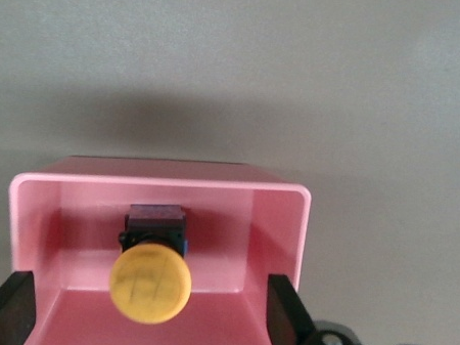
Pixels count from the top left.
[request] Please say distance from gripper finger tip until the yellow button @ (148,284). A rough figure will do.
[reply] 22 mm
